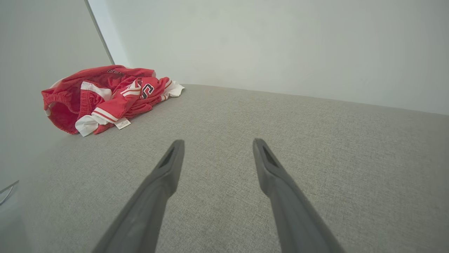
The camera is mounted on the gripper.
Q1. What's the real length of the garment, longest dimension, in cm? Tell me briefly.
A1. Approximately 25.8 cm.

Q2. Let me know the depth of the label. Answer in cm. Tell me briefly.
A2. Maybe 36.9 cm.

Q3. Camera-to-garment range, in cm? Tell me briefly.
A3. Depth: 38.3 cm.

